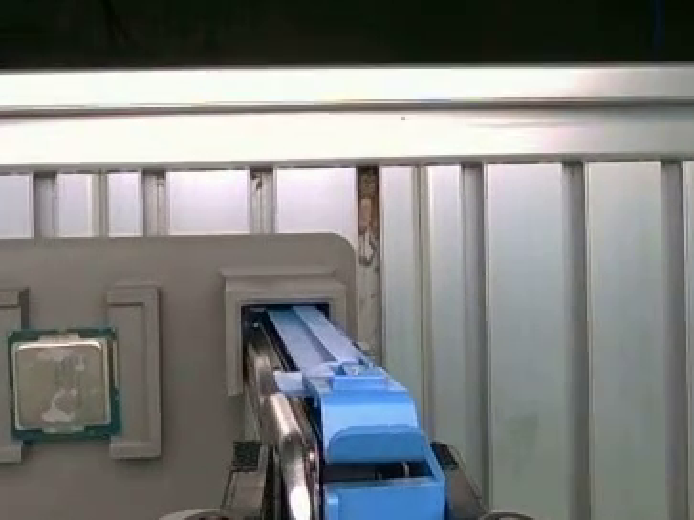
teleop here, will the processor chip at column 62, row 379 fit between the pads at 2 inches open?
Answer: Yes.
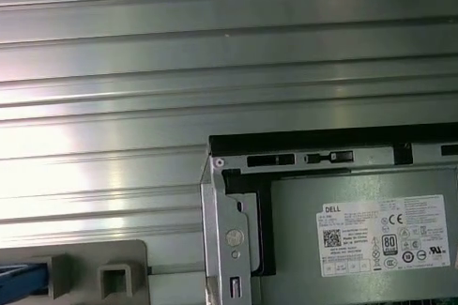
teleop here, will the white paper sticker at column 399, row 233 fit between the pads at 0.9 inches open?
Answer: No.
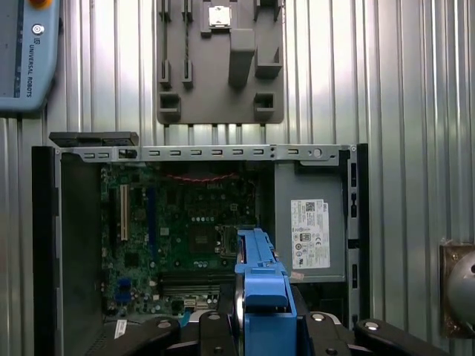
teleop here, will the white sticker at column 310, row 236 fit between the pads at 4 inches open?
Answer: Yes.
